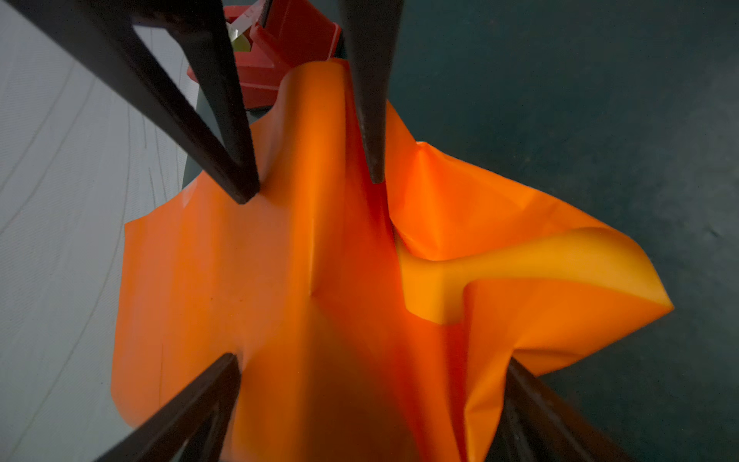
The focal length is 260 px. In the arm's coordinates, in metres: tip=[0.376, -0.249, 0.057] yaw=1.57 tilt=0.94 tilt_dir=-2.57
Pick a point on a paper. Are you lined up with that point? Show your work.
Paper: pixel (279, 279)
Where the gripper would land if lowered straight down: (366, 371)
Error right in the picture ≈ -0.011 m
Error up in the picture ≈ 0.030 m
Picture right, in the arm's axes = (cos(yaw), sin(yaw)) = (cos(1.57), sin(1.57)) = (0.001, 1.000)
Picture up, in the arm's axes = (-sin(yaw), cos(yaw)) = (-1.000, 0.001)
Move = error right * picture right + error up * picture up = -0.011 * (0.001, 1.000) + 0.030 * (-1.000, 0.001) = (-0.030, -0.011) m
Target = tip + move = (0.376, -0.249) + (-0.030, -0.011) = (0.346, -0.260) m
Length of the move = sqrt((-0.030)^2 + (-0.011)^2) = 0.032 m
Lined up (within 0.02 m)? 0.032 >= 0.02, so no
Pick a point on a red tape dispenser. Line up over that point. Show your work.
Red tape dispenser: pixel (287, 43)
Where the gripper would land if lowered straight down: (366, 371)
Error right in the picture ≈ -0.072 m
Error up in the picture ≈ 0.195 m
Picture right, in the arm's axes = (cos(yaw), sin(yaw)) = (cos(1.57), sin(1.57)) = (0.001, 1.000)
Picture up, in the arm's axes = (-sin(yaw), cos(yaw)) = (-1.000, 0.001)
Move = error right * picture right + error up * picture up = -0.072 * (0.001, 1.000) + 0.195 * (-1.000, 0.001) = (-0.195, -0.072) m
Target = tip + move = (0.376, -0.249) + (-0.195, -0.072) = (0.181, -0.321) m
Length of the move = sqrt((-0.195)^2 + (-0.072)^2) = 0.208 m
Lined up to begin with (within 0.02 m)? 0.208 >= 0.02, so no
